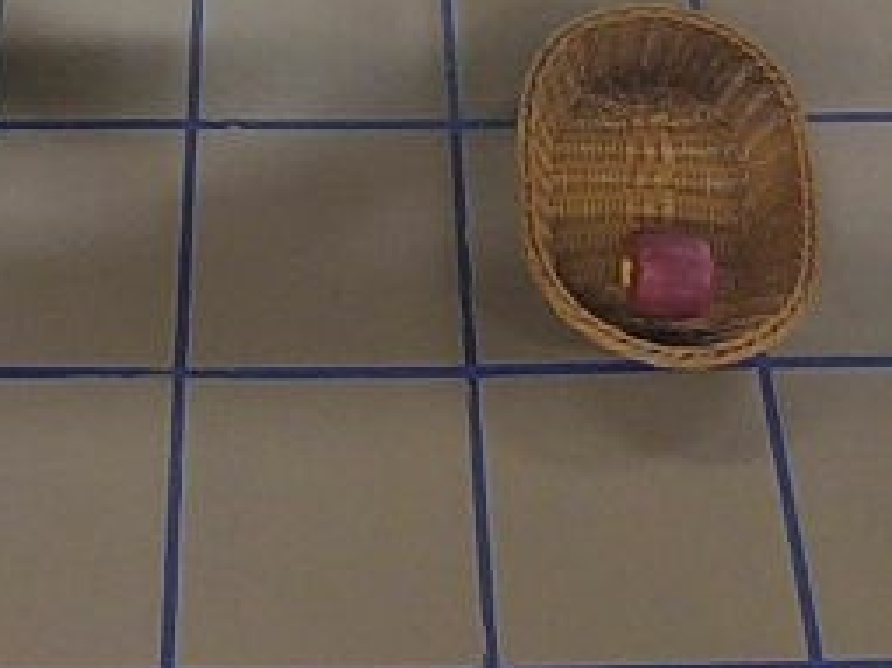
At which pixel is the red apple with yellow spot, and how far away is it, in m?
(666, 278), 1.008 m
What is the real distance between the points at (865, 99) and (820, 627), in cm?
48.5
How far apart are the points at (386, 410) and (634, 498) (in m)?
0.20
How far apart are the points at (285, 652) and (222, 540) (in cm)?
9.7
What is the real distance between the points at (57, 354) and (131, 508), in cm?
14.8
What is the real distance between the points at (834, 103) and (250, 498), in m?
0.64
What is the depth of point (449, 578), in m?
0.98
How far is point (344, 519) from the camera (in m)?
1.00
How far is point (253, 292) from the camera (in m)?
1.10
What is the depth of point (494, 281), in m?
1.10
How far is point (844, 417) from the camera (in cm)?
103.5
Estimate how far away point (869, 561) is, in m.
0.98
